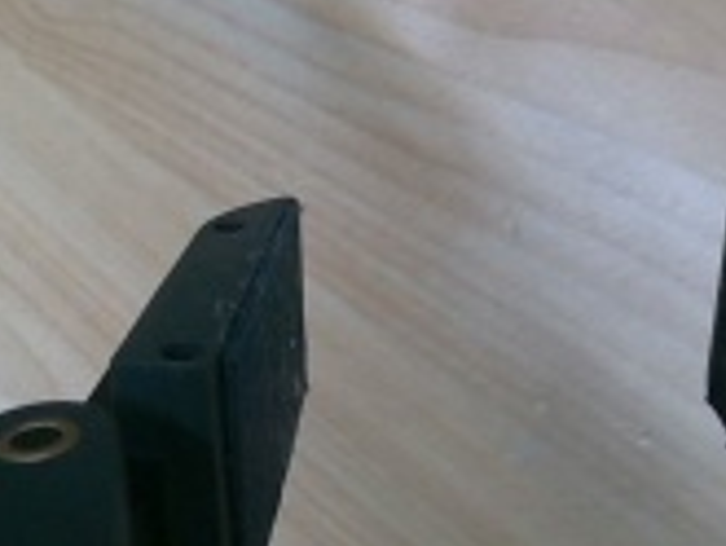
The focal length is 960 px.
For this image, determine the depth of pixel 530,81. Tell me briefly. -> Maybe 19.4 cm.
For this image, determine the depth of pixel 248,165. Tell me briefly. -> The depth is 19.2 cm.
From pixel 627,77, how far is pixel 437,495? Tell me briefly. -> It comes to 9.2 cm.
Now find how far pixel 248,165 is from pixel 530,81. Tell me briefly. -> They're about 6.0 cm apart.
How far away does pixel 437,495 sit from the point where this was shot? Tell me briefly. -> That's 17.4 cm.
Along the viewing direction, how far away is pixel 481,143? Tell me briefly. -> Somewhere near 19.1 cm.
If I'm looking through this camera, how far away is pixel 138,248? Tell me briefly. -> Looks like 18.9 cm.
Based on this photo, what's the distance between pixel 138,248 and pixel 481,143? Tell me briefly. -> Approximately 7.0 cm.
